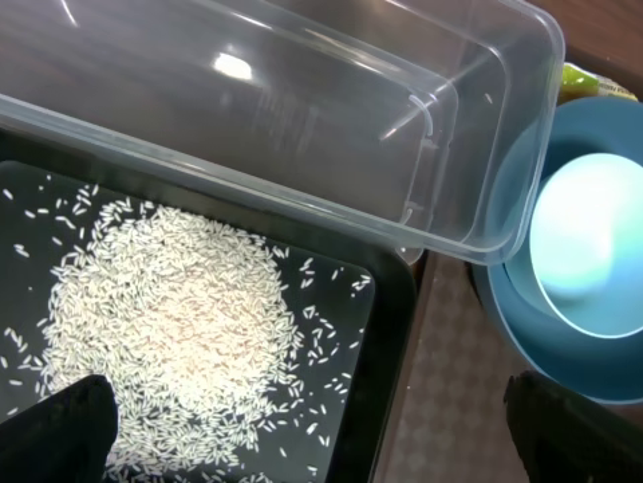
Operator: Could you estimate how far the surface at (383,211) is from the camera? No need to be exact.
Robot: About 298 millimetres
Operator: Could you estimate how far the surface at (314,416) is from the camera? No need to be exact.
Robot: About 281 millimetres
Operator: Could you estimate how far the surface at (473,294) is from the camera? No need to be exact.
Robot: About 316 millimetres
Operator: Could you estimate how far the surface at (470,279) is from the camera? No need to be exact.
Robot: About 316 millimetres
